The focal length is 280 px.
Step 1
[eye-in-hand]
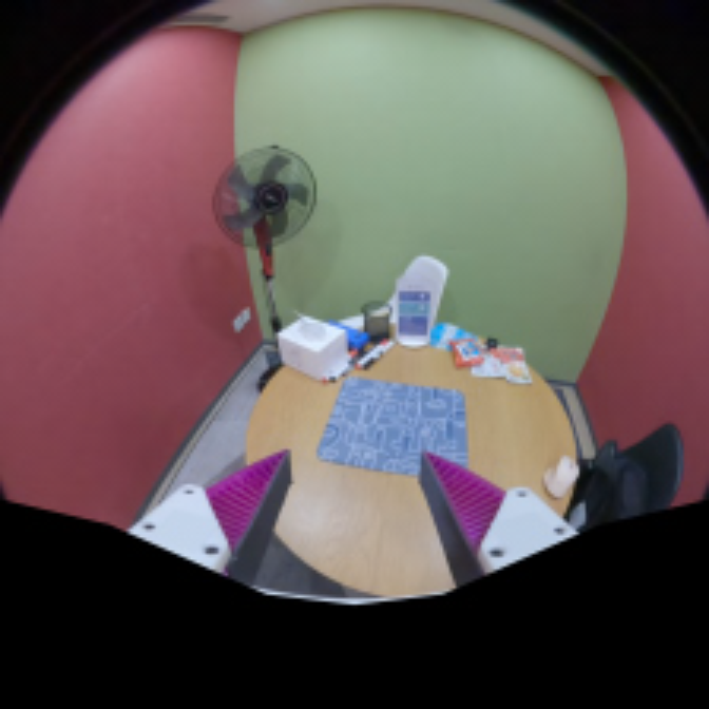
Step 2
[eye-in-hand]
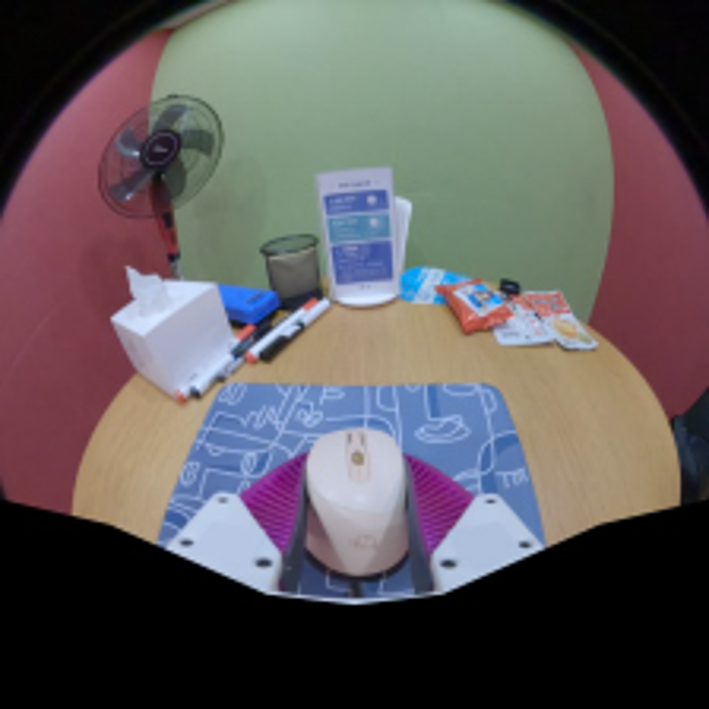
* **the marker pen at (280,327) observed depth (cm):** 35.4
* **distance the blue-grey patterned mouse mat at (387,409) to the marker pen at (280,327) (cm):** 18.5
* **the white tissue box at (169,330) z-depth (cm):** 24.9
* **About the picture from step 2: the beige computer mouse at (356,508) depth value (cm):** 11.1
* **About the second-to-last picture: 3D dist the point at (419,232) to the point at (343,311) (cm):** 67.9
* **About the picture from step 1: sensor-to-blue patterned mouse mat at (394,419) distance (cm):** 59.1
